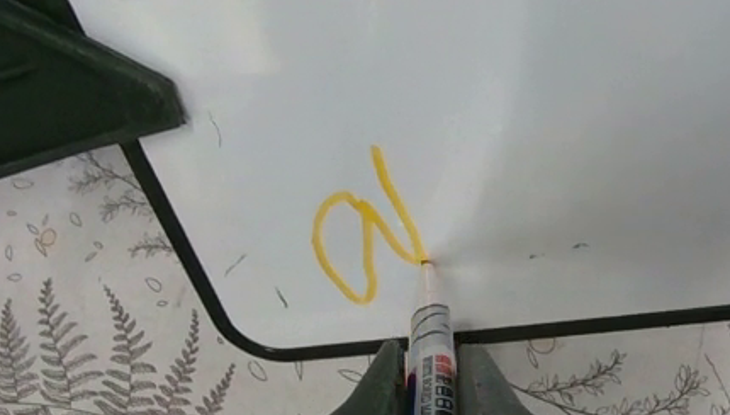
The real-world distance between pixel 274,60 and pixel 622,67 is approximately 8 cm.
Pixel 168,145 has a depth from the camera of 21 cm.
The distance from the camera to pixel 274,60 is 19 cm.
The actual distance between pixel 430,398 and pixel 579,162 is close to 9 cm.
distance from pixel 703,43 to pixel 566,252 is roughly 7 cm
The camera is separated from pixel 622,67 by 17 cm.
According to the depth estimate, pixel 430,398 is 12 cm from the camera.
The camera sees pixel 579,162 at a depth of 19 cm.
